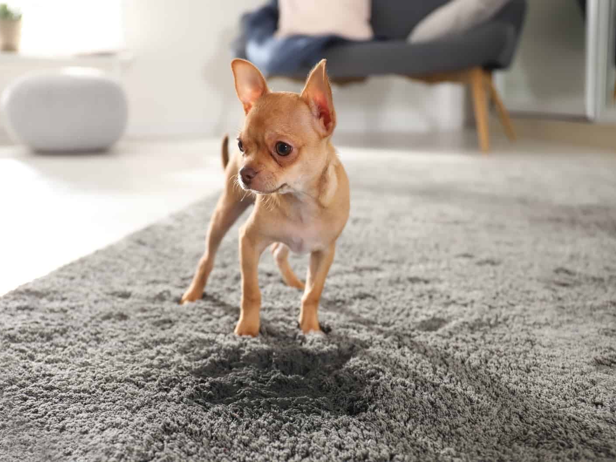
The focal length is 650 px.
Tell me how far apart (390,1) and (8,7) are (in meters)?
2.66

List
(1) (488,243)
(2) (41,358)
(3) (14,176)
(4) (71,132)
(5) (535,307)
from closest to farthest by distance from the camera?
(2) (41,358)
(5) (535,307)
(1) (488,243)
(3) (14,176)
(4) (71,132)

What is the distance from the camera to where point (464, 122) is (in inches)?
217

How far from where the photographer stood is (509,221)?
6.52 feet

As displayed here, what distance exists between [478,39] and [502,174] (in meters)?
0.85

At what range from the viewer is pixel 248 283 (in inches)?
44.2

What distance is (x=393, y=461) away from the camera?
753 mm

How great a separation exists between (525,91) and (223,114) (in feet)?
7.51

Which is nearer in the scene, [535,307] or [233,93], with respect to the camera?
[535,307]

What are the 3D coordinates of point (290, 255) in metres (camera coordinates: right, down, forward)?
(-0.04, 0.06, 1.65)

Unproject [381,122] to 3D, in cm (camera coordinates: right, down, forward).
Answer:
(61, -89, 534)

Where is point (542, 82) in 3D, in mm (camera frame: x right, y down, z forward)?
(1595, -1012, 4447)

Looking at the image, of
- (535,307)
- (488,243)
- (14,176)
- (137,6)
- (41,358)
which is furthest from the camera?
(137,6)

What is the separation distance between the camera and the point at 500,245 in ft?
5.65

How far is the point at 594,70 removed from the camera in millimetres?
3743

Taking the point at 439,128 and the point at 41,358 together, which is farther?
the point at 439,128

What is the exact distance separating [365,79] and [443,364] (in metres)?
3.40

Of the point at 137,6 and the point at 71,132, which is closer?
the point at 71,132

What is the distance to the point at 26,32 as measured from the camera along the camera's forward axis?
4863mm

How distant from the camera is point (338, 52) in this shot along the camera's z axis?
3671 mm

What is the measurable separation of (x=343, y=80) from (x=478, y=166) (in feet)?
4.44

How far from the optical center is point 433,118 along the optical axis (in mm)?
5443

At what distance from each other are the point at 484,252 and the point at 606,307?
42 centimetres
